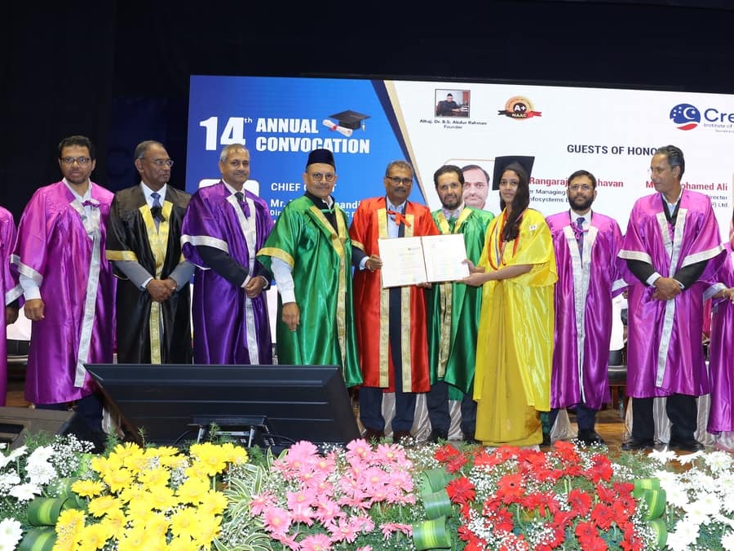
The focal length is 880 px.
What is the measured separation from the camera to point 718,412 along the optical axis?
543 centimetres

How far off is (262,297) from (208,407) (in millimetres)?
2884

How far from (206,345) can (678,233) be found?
2.95 metres

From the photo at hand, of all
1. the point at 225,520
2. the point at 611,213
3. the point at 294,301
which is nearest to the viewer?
the point at 225,520

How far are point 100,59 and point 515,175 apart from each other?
415cm

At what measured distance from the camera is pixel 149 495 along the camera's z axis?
175cm

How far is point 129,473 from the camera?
1.82 metres

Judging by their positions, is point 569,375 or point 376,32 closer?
point 569,375

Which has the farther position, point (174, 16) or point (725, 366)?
point (174, 16)

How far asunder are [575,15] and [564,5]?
134 mm

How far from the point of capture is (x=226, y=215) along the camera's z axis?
5.13 m

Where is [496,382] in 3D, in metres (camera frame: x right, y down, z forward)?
(0.78, 0.65, 5.28)

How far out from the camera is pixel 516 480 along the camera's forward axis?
1.90 m

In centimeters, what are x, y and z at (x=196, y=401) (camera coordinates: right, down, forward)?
(-45, 33, 232)

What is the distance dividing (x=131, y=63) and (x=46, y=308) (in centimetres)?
337

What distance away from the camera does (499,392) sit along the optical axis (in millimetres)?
5251

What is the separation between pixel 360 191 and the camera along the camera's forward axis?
24.9 ft

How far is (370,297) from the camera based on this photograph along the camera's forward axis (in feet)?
18.2

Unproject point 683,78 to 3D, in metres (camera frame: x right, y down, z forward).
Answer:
(2.88, -1.79, 7.89)

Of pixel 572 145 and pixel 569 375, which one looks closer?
pixel 569 375

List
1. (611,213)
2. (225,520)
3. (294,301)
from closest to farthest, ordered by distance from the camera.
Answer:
(225,520) → (294,301) → (611,213)

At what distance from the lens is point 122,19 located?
25.6 feet

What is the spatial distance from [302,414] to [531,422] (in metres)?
3.09
